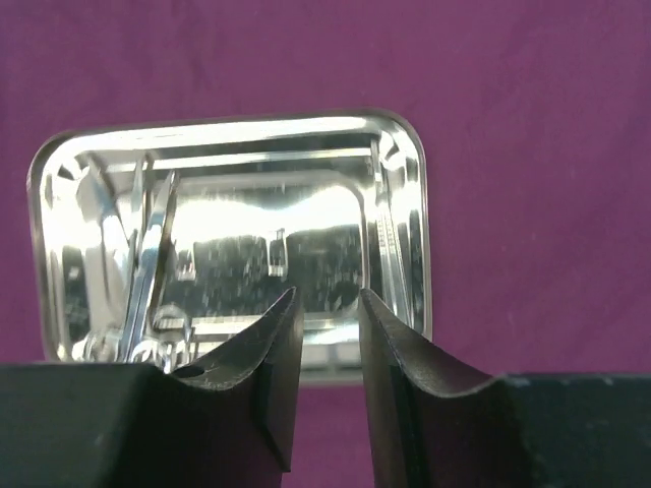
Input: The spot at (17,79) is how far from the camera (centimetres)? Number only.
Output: 25.2
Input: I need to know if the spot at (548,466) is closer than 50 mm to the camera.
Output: Yes.
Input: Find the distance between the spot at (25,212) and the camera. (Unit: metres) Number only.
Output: 0.257
